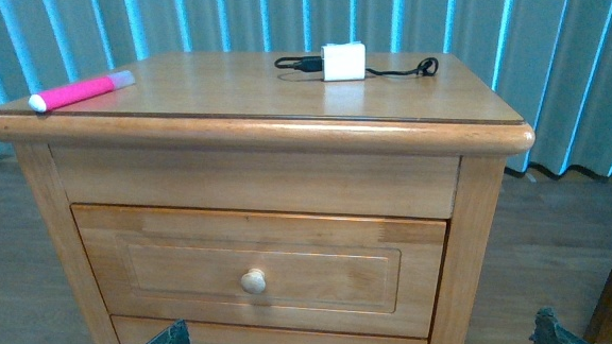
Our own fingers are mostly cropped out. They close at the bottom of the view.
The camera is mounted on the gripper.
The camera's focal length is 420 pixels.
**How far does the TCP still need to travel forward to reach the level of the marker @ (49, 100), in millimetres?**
Around 308 millimetres forward.

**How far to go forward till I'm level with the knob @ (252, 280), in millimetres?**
Something like 272 millimetres.

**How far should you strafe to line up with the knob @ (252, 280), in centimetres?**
Should be 7.8 centimetres to the left.

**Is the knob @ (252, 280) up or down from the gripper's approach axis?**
Move the gripper down.

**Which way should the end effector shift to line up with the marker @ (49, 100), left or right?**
Confirmed: left.

